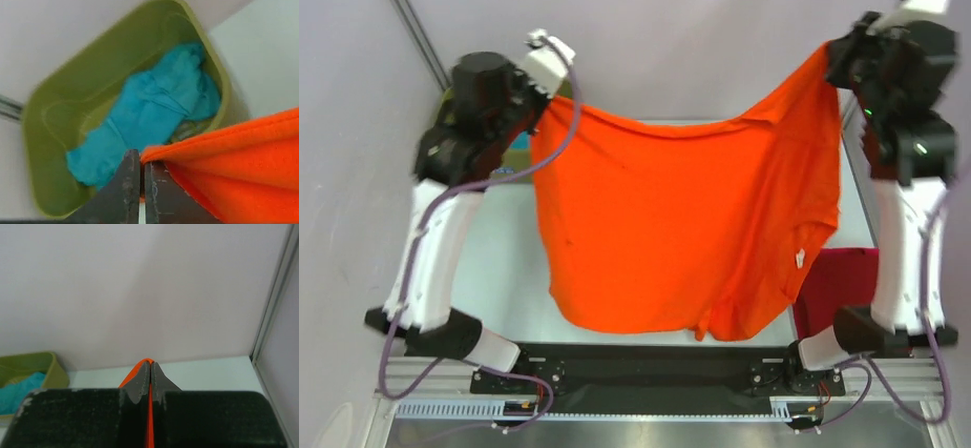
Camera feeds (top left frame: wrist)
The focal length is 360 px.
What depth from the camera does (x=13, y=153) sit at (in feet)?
2.110

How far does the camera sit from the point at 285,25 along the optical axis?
62.0 centimetres

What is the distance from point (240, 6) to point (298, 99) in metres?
0.216

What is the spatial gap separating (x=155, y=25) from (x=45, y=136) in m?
0.297

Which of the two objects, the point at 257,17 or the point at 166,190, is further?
the point at 257,17

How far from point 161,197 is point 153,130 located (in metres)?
0.559

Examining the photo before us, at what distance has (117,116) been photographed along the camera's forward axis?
2.322ft

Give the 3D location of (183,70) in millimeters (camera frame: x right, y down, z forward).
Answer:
(60, -74, 637)

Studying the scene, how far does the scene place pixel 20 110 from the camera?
2.276 feet

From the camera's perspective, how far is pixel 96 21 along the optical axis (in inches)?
23.11

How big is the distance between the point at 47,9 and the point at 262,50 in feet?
1.206

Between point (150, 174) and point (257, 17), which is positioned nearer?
point (150, 174)

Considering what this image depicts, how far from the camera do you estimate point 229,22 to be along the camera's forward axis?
0.683 meters

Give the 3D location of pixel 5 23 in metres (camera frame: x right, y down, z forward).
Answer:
(-0.217, -0.133, 0.529)

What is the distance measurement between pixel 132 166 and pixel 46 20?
0.488m

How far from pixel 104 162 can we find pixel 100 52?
0.208 meters

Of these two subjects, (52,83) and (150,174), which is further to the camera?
(52,83)

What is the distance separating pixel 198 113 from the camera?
63.1 centimetres

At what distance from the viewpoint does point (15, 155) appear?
642 millimetres

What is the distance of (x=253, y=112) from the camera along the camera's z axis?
602 millimetres

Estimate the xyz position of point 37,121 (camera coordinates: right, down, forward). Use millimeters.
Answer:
(-216, 18, 681)
